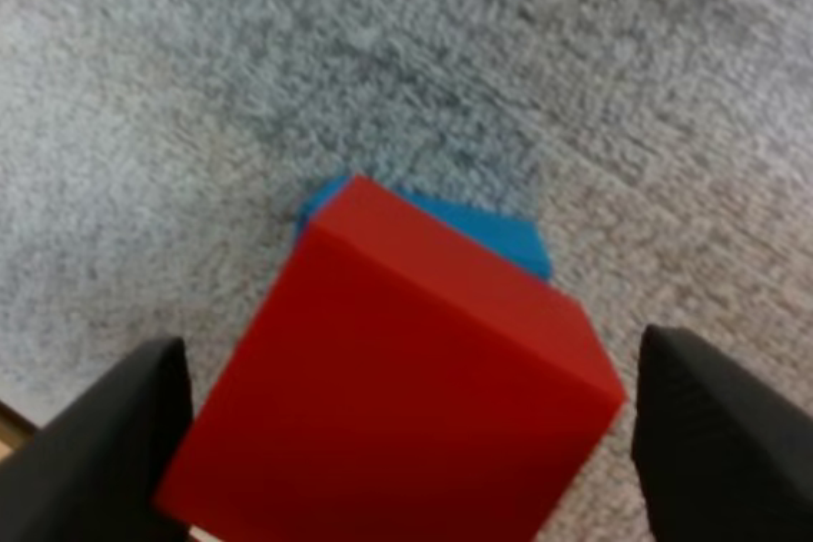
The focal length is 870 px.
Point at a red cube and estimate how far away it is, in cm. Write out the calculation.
Pixel: (410, 392)
Edges: (247, 334), (549, 511)
Apparent size = sqrt((549 - 247)^2 + (511 - 334)^2) = 350 px
True size: about 4.0 cm
Distance = focal length * true size / apparent size = 870 * 4.0 / 350 = 9.9 cm
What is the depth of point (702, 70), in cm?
15.7
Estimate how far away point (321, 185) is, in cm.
16.9
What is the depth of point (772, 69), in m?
0.156
